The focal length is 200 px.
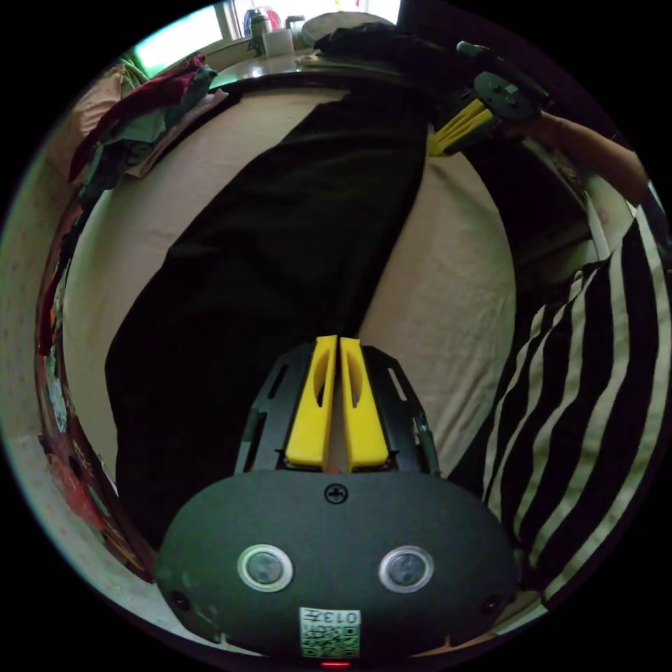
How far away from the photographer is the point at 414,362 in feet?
0.681

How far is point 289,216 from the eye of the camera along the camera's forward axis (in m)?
0.198

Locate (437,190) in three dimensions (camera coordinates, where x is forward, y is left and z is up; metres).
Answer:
(0.223, -0.146, 0.229)

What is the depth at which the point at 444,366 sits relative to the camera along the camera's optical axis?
0.209 metres

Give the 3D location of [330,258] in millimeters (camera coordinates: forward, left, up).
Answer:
(199, 10, 89)

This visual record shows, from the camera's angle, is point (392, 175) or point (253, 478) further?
point (392, 175)

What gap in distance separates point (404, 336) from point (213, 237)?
253mm

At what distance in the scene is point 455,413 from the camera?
0.680 feet

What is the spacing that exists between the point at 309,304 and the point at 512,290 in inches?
11.67

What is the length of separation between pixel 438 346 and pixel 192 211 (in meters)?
0.389

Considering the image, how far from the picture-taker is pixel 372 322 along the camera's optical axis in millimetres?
207

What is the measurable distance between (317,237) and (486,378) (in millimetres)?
270

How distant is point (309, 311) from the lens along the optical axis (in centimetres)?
19.8

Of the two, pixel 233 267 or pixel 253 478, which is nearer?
pixel 253 478

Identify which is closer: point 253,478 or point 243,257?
point 253,478

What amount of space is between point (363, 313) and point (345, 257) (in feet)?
0.211

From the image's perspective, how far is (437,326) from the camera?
211 mm

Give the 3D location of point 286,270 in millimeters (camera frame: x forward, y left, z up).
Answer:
(194, 56, 75)

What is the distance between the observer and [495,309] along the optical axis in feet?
0.714

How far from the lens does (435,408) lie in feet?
0.676

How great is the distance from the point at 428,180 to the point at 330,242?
0.201 meters
